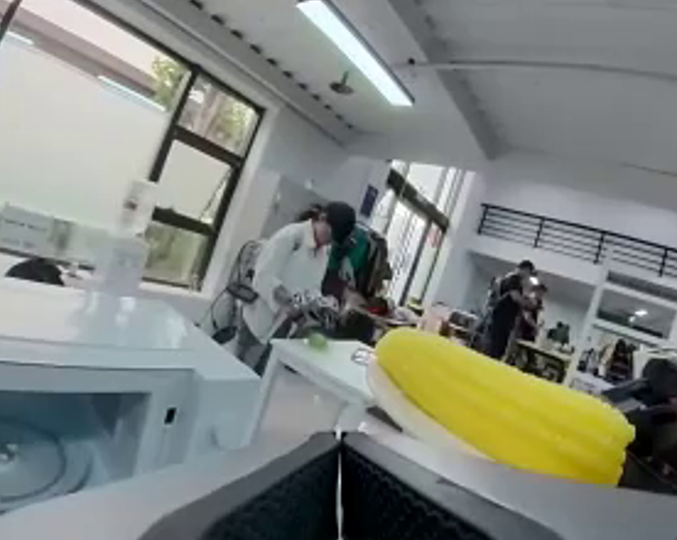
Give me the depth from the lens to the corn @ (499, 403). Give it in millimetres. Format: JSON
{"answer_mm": 193}
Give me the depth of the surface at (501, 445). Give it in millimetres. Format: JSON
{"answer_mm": 180}
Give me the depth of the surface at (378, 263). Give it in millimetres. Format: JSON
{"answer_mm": 5217}
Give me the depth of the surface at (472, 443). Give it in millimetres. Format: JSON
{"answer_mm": 189}
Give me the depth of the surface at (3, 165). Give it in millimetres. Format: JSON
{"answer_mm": 2336}
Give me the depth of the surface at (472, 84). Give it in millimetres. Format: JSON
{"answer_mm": 2754}
